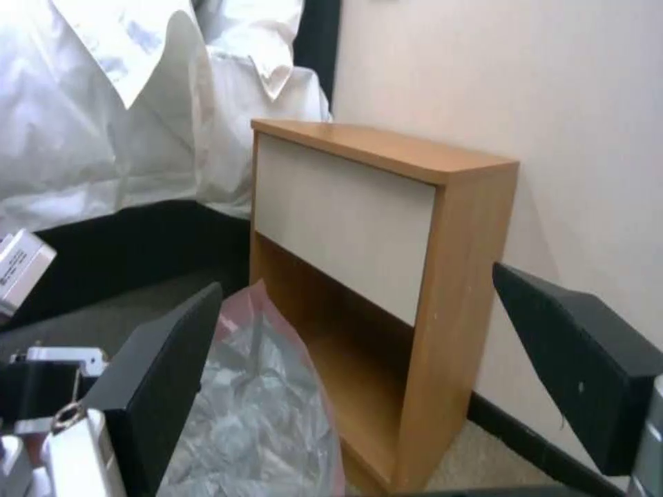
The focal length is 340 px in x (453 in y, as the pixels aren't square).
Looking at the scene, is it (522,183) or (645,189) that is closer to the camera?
(645,189)

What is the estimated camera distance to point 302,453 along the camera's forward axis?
10.68 inches

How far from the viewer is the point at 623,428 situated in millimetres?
74

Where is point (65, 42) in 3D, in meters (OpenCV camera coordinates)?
(-0.355, -0.209, 0.444)

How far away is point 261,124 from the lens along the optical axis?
0.60 m

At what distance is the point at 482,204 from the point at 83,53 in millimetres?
593

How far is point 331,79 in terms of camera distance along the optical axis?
2.949 feet

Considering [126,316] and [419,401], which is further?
[126,316]

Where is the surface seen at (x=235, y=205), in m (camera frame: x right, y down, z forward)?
(-0.201, -0.072, 0.708)

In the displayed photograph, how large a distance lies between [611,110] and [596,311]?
0.61 m

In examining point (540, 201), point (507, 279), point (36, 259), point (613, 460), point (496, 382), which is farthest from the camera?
point (496, 382)

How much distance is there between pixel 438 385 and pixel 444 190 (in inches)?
10.55

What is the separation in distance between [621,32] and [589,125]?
0.11 metres

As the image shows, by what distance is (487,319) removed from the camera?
70.1 cm

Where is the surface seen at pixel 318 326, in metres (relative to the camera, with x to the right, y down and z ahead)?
(-0.032, 0.145, 0.856)

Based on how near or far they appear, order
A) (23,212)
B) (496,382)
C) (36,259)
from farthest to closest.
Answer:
(496,382) → (23,212) → (36,259)

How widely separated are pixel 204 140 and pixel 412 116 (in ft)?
1.53

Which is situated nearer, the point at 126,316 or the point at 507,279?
the point at 507,279

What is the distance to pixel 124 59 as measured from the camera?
0.41 metres

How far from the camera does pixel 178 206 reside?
642mm

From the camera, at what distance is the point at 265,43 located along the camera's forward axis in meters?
0.74

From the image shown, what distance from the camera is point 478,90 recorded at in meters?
0.67

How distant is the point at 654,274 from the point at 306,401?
58.5cm
